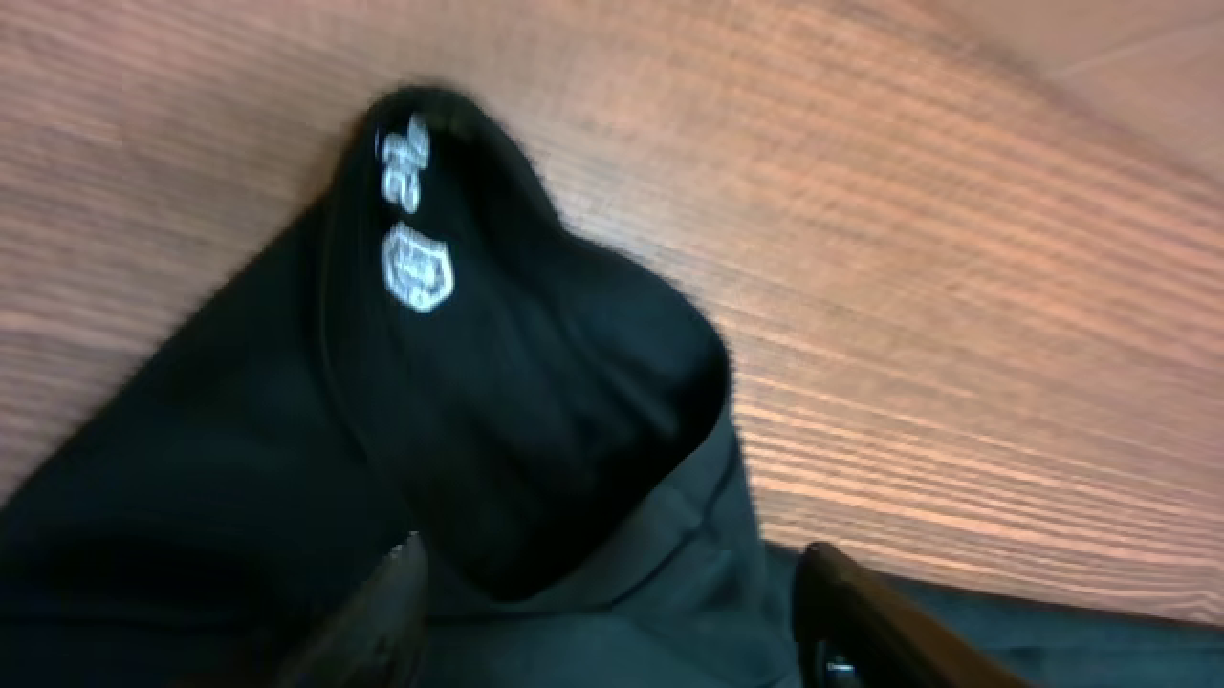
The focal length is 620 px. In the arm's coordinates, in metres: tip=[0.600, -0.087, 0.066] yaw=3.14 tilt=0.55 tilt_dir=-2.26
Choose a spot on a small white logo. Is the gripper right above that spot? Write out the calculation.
Small white logo: at (417, 276)
Where the gripper would land: (514, 468)
Offset right in the picture ≈ -0.023 m
Offset up in the picture ≈ 0.048 m
Picture right, in the arm's axes = (cos(yaw), sin(yaw)) = (cos(3.14), sin(3.14)) = (-1.000, 0.002)
Picture up, in the arm's axes = (-sin(yaw), cos(yaw)) = (-0.002, -1.000)
Move = offset right * picture right + offset up * picture up = -0.023 * (-1.000, 0.002) + 0.048 * (-0.002, -1.000) = (0.023, -0.048) m
Goal = tip + move = (0.600, -0.087) + (0.023, -0.048) = (0.623, -0.135) m
Distance to move = sqrt(0.023^2 + (-0.048)^2) = 0.053 m
Lined up (within 0.02 m)? 0.053 >= 0.02, so no
